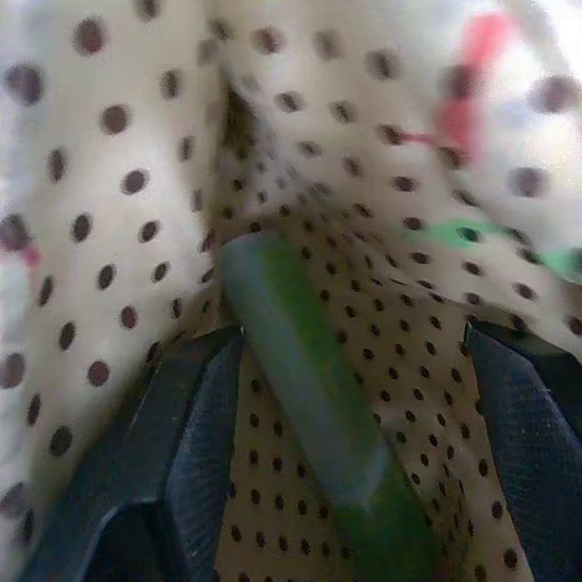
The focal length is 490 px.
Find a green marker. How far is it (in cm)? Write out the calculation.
Location: (318, 399)
Opposite edges: (295, 437), (367, 402)
Span in pixels = √((367 - 295)² + (437 - 402)²) = 80 px
Actual span ≈ 1.9 cm
Depth = focal length × actual span / span in pixels = 490 × 1.9 / 80 = 11.6 cm
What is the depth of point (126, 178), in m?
0.067
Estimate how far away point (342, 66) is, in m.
0.066
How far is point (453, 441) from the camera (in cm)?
12.3
